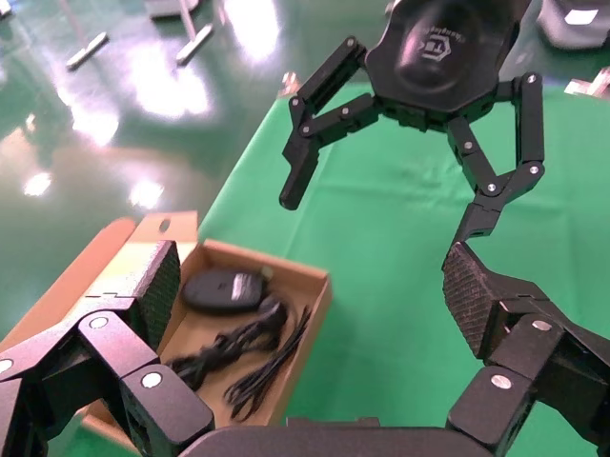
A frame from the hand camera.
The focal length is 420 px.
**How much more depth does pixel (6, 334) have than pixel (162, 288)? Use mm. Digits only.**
405

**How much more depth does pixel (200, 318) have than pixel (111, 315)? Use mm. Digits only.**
406

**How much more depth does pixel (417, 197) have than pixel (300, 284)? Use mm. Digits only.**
92

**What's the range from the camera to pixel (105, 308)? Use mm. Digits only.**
111

